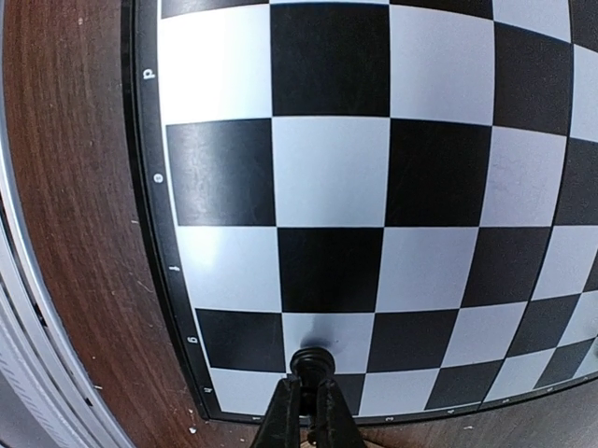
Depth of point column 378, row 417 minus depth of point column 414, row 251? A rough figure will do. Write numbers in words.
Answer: Thirty-three millimetres
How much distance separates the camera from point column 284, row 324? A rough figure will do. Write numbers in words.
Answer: One hundred six millimetres
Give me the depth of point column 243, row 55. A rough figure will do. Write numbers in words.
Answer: Seventy-five millimetres
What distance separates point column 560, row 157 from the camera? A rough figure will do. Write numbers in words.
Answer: Seventy-nine millimetres
